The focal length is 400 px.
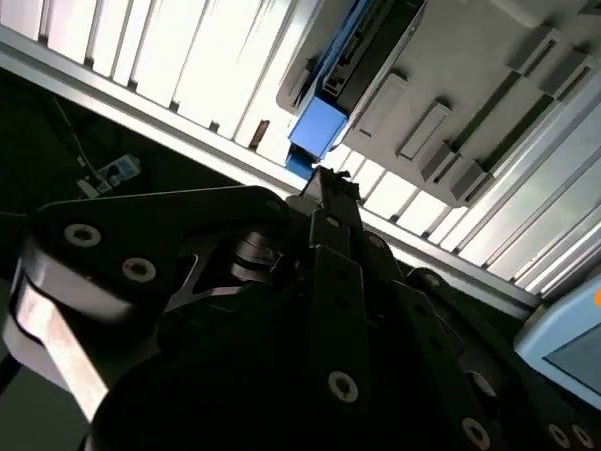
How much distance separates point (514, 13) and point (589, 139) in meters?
0.139

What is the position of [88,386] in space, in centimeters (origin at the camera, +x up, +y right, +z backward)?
(-2.7, -3.5, -6.6)

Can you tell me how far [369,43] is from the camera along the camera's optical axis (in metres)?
0.179

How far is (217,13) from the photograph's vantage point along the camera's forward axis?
0.316 meters

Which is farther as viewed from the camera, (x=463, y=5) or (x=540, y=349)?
(x=540, y=349)

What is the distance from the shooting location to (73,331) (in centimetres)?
6.8

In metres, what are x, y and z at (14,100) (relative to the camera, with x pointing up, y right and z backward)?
(0.389, -0.889, -1.220)

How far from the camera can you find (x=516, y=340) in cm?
45.4

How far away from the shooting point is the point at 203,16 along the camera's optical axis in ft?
1.043

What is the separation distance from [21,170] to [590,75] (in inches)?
61.88

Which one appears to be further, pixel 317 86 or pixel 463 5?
pixel 463 5

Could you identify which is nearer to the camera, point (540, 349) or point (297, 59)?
point (297, 59)

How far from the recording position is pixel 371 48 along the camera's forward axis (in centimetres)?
18.0

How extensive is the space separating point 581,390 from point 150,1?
0.618 meters

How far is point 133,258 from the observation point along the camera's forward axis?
0.074 m

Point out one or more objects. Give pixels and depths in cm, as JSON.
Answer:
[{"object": "disk", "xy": [357, 45], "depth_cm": 18.0}]

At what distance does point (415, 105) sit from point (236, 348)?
12.19 inches

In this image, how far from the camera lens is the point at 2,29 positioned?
1.090 feet
